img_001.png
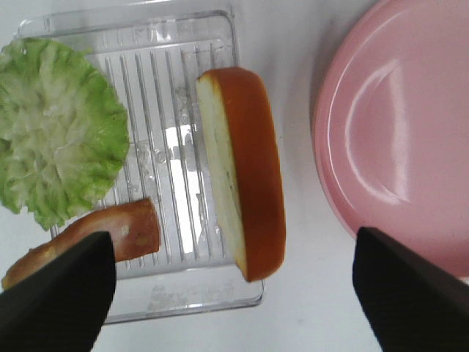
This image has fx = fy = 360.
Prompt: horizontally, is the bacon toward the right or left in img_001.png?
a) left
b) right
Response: a

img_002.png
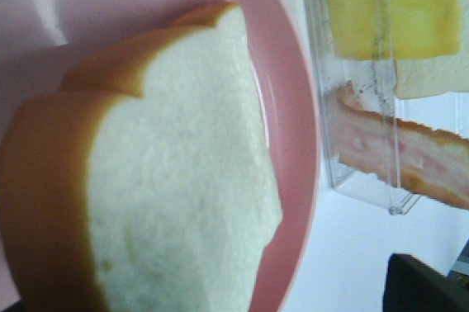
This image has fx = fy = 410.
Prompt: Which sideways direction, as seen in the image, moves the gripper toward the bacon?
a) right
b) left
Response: a

